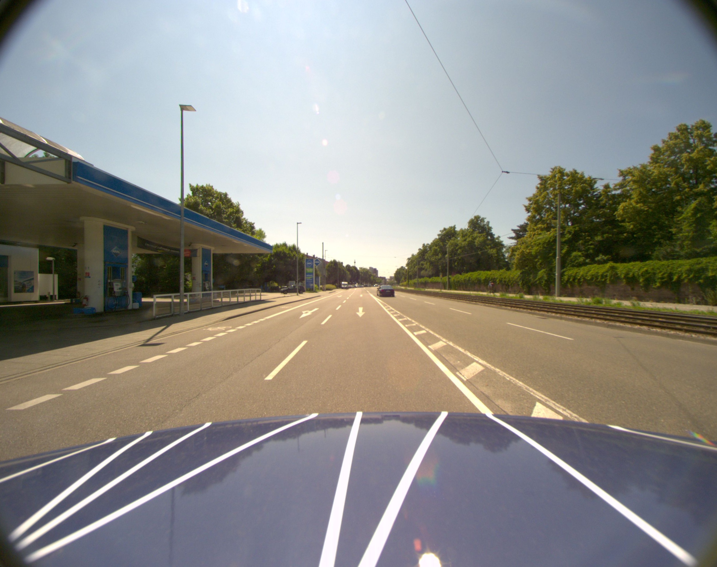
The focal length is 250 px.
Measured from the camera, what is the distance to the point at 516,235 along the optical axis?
198 feet

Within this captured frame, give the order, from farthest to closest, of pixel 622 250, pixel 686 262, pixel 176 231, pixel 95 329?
pixel 622 250, pixel 686 262, pixel 176 231, pixel 95 329

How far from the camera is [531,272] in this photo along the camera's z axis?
1200 inches

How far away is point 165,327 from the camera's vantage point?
33.4ft

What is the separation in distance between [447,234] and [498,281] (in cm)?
3328

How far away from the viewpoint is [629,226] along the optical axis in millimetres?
24289

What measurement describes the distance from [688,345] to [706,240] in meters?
18.8

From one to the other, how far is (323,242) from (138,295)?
43.6 meters

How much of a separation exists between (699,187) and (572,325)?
952 inches

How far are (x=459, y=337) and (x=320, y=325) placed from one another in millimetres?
5430

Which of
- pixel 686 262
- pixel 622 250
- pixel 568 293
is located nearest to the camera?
pixel 686 262

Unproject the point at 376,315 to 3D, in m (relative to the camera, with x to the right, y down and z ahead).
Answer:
(0.86, 1.55, 13.42)

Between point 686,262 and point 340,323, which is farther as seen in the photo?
point 686,262

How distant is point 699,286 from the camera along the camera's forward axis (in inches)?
610

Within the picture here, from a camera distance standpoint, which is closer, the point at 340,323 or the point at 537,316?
the point at 340,323

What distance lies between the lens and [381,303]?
20.7 meters

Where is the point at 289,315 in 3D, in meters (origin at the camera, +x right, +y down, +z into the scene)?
(-4.04, 1.65, 14.45)

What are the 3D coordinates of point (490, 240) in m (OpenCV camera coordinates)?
(31.43, -11.14, 60.86)

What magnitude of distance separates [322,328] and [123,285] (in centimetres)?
1189

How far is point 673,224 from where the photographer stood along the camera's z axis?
21.2 meters

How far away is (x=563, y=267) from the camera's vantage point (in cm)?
2653

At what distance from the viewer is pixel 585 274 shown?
23051 millimetres

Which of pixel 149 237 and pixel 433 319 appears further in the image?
pixel 149 237
